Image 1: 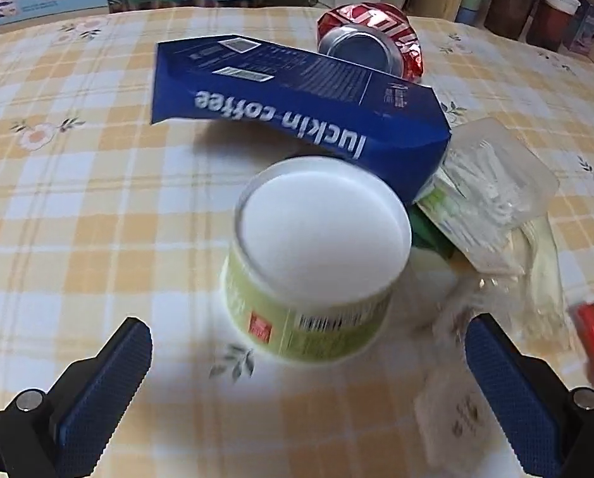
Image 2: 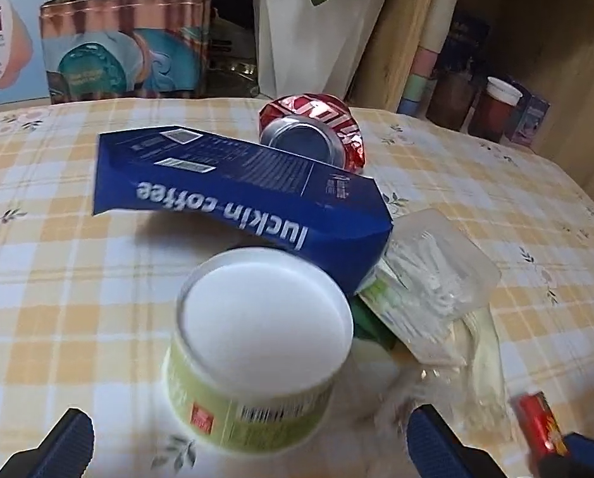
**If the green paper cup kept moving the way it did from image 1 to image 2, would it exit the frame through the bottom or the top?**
the bottom

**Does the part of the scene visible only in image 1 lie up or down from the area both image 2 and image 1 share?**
down

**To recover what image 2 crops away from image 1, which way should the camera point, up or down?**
down

